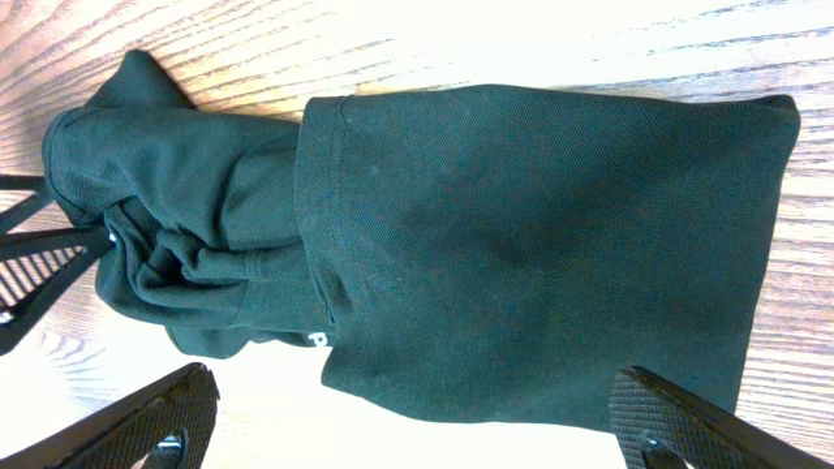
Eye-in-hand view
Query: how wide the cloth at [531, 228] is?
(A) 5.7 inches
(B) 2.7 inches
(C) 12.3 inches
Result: A
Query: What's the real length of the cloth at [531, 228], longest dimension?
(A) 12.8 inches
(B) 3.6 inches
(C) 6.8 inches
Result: A
